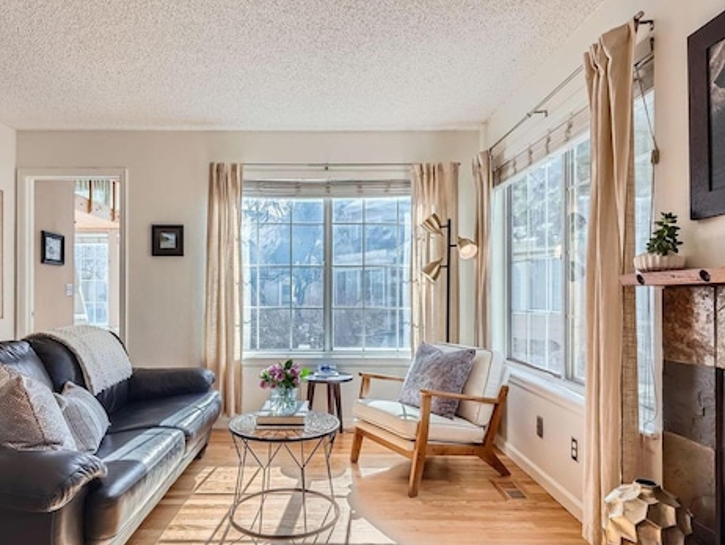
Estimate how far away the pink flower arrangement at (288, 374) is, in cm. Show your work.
Edges: (260, 373), (311, 373)
Real size ≈ 29.7 cm
Apparent size = 311 - 260 = 51 px
Focal length ≈ 480 px
Depth = focal length · real size / apparent size = 480 · 29.7 / 51 = 279.5 cm
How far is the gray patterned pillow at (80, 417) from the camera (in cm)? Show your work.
Edges: (66, 382), (98, 451)
Real size ≈ 34.2 cm
Apparent size = √((98 - 66)² + (451 - 382)²) = 76 px
Depth = focal length · real size / apparent size = 480 · 34.2 / 76 = 216.0 cm
